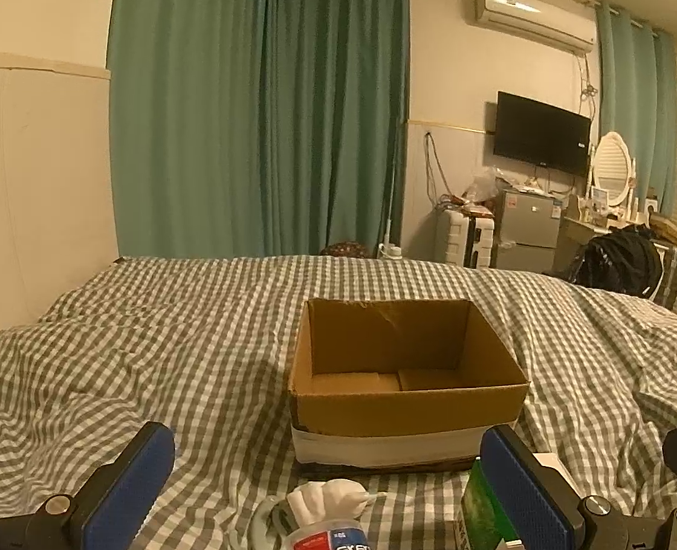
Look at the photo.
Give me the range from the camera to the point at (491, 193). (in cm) About 206.7 centimeters.
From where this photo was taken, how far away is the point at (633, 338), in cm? About 55.1 centimeters.
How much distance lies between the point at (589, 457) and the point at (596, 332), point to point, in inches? About 14.1 inches.
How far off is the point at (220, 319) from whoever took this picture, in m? About 0.564 meters.
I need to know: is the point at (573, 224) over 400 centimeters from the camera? No.
